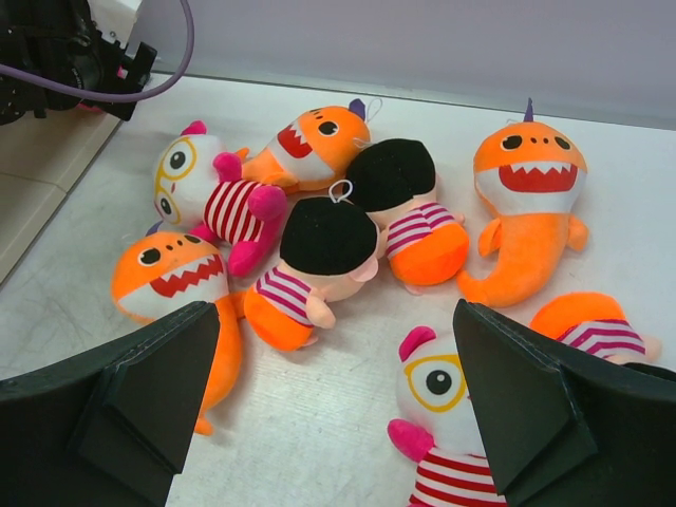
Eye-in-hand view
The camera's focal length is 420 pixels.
If this photo were cut into a left photo and a right photo, which one, left or right, would the orange shark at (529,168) mostly be missing from? -> left
Suppose the striped doll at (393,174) and the orange shark swapped spots. In the image, which side of the striped doll would the orange shark then be on: left or right? -> left
